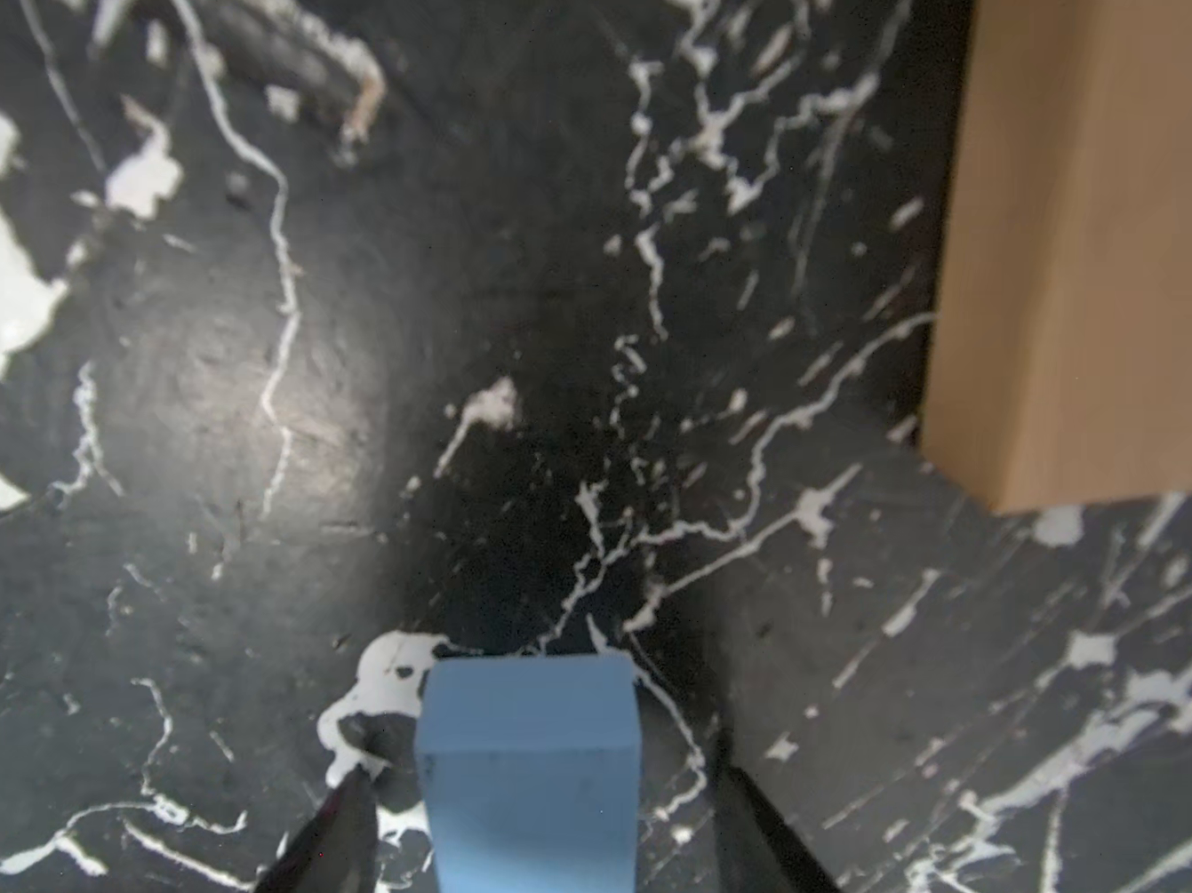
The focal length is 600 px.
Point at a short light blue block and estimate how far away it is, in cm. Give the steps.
Location: (530, 726)
Endpoints: (429, 821), (636, 821)
Apparent span = 636 - 429 = 207 px
Real span: about 2.7 cm
Depth = focal length * real span / apparent span = 600 * 2.7 / 207 = 7.8 cm
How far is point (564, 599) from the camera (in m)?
0.083
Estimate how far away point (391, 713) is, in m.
0.092
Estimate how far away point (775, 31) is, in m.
0.055
